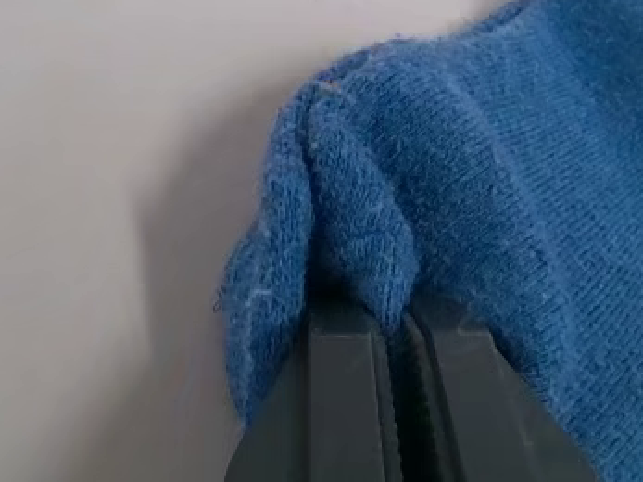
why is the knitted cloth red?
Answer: It isn't red, the knitted cloth is blue.
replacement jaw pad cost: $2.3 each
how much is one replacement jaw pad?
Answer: $2.3
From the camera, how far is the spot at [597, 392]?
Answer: Approximately 107 mm
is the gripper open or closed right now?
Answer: nearly closed, pinching something
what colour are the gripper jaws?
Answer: dark grey
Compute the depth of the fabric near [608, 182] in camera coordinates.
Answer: Approximately 128 mm
